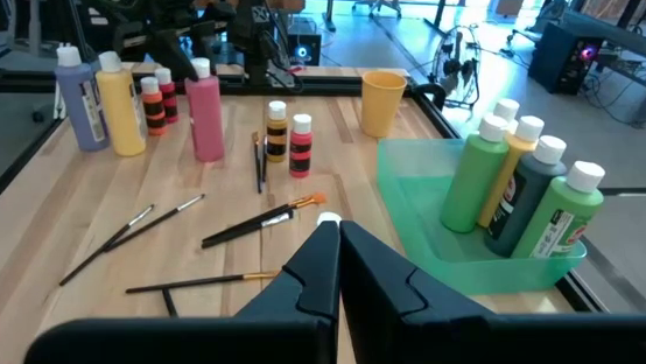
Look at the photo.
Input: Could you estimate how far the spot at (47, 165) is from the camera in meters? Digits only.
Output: 0.568
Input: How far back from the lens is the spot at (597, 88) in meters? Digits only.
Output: 3.212
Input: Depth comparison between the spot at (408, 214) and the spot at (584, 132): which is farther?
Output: spot at (584, 132)
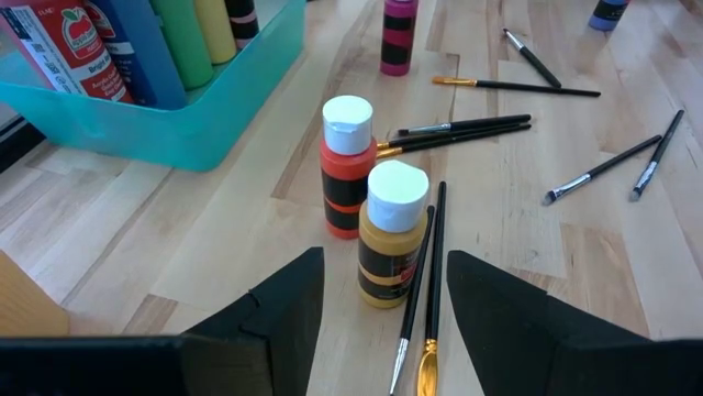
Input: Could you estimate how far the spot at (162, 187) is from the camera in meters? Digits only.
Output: 0.286
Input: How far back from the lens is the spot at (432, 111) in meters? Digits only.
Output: 0.349
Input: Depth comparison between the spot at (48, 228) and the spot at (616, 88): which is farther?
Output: spot at (616, 88)
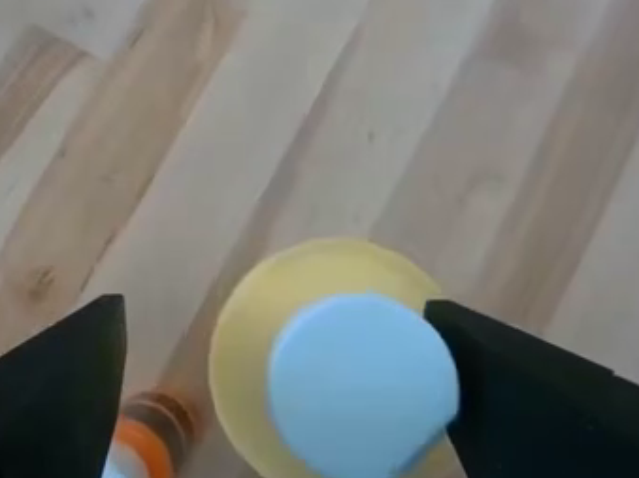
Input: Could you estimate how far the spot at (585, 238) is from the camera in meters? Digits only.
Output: 0.287
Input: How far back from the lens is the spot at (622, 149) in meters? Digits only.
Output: 0.292
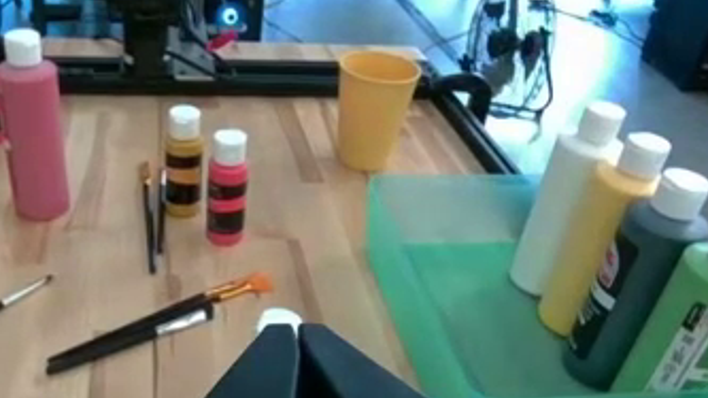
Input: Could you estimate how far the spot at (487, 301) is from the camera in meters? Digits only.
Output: 0.591
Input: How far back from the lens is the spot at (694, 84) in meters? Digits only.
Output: 3.439
